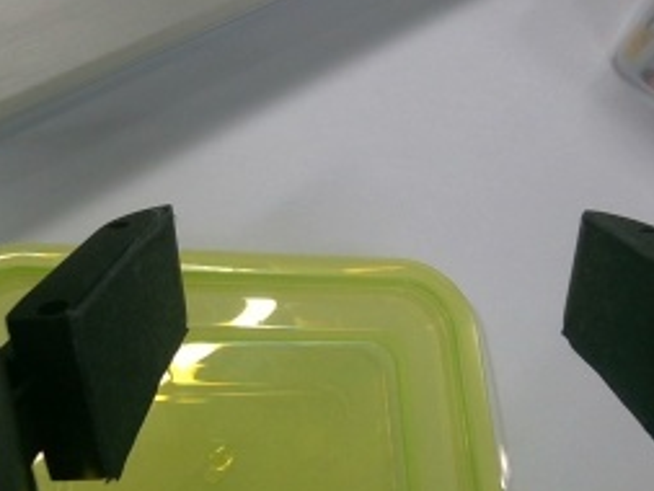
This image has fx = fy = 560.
From where this photo was taken, how far away is the spot at pixel (76, 40)? [cm] Roughly is fine. Leave out the unit.
23

What's nearer the camera in this picture, the spot at pixel (208, 373) or the spot at pixel (601, 164)?
spot at pixel (208, 373)

For the spot at pixel (295, 19) and the spot at pixel (505, 270), which is farther from the camera?
spot at pixel (295, 19)

